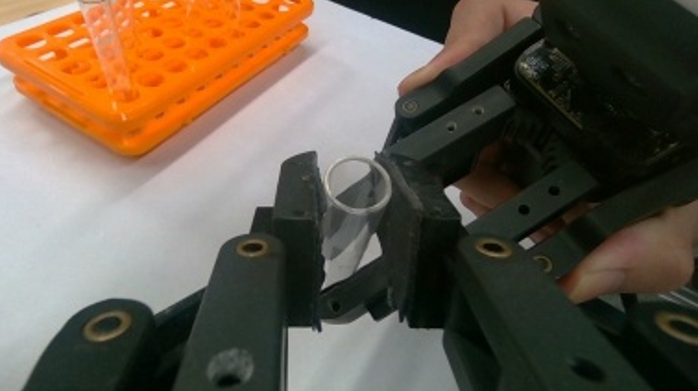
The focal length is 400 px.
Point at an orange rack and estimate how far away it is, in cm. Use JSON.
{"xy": [202, 52], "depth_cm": 30.3}
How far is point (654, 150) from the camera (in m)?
0.102
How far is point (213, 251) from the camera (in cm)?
24.1
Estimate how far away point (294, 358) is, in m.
0.206
